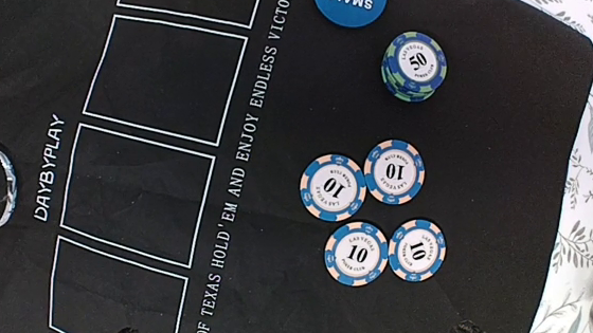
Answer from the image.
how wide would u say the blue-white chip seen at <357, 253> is My estimate is 39 millimeters.
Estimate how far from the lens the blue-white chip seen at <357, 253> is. Looks like 213 millimeters.
